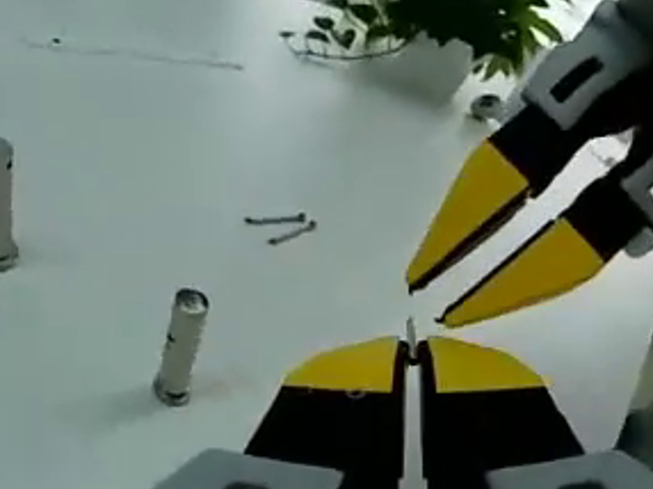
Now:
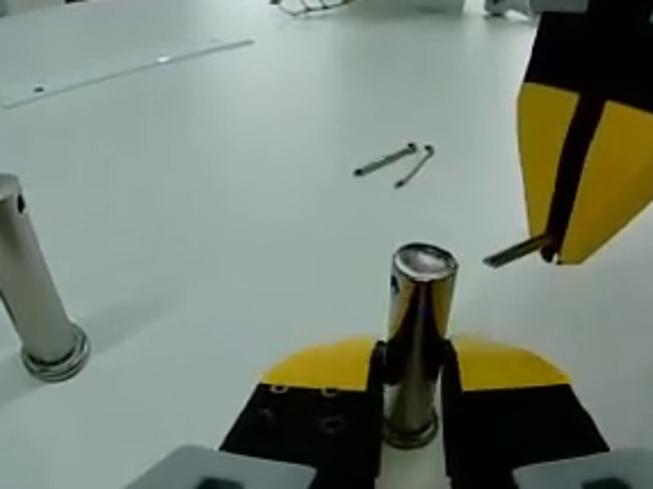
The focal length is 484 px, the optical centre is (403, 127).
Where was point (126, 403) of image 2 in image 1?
[25, 300]
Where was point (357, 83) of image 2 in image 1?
[302, 144]
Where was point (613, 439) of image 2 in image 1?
hidden
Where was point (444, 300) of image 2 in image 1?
[196, 323]
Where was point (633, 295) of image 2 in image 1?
hidden
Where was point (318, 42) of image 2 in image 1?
[298, 90]
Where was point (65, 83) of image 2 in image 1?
[79, 43]
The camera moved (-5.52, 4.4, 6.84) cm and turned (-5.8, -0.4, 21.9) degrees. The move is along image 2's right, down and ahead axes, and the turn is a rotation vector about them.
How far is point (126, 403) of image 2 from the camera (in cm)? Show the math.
In image 1: (25, 300)
Lens distortion: too large to triangulate
Estimated depth ≈ 11.0 cm
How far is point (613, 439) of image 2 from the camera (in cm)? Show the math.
In image 1: hidden, so can't triangulate
Estimated depth ≈ 11.4 cm
